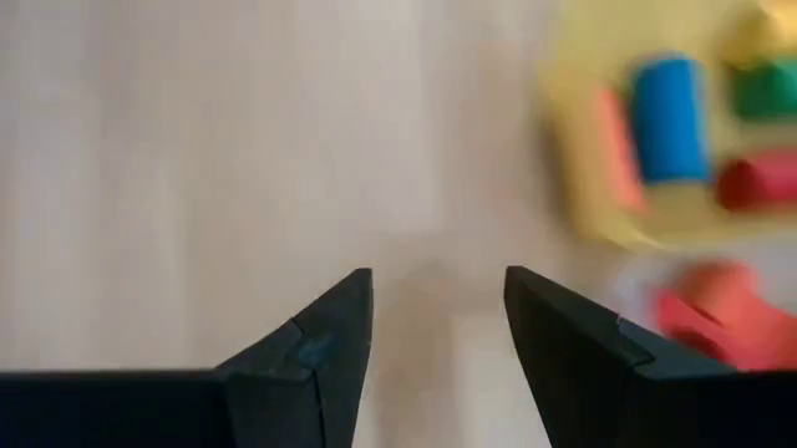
1. The gripper should point straight at the yellow bin @ x=613, y=31. How far must it move in each in-plane direction in cm?
right: 11.2 and up: 7.9
2. How far must I push the gripper forward so the fingertips line up with the yellow bin @ x=613, y=31 in cm? Just the number.
16.0
